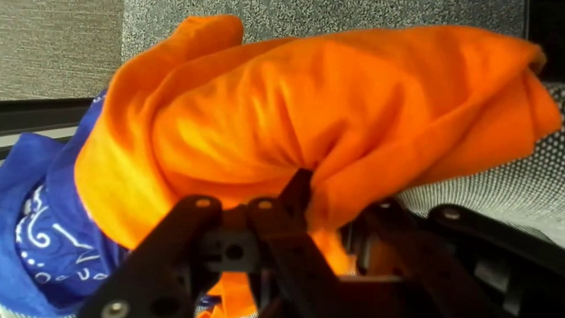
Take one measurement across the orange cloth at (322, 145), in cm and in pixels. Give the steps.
True span ≈ 15.5 cm
Edges: (90, 135), (525, 155)
Span in the image = √((525 - 90)² + (155 - 135)²) = 435 px
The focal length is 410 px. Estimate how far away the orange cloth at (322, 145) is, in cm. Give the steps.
Depth = focal length × true span / span in the image = 410 × 15.5 / 435 = 14.6 cm
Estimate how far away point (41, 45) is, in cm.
117.8
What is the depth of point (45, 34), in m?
1.171
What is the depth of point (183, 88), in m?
0.160
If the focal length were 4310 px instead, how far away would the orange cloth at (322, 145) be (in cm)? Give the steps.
Depth = focal length × true span / span in the image = 4310 × 15.5 / 435 = 153.6 cm
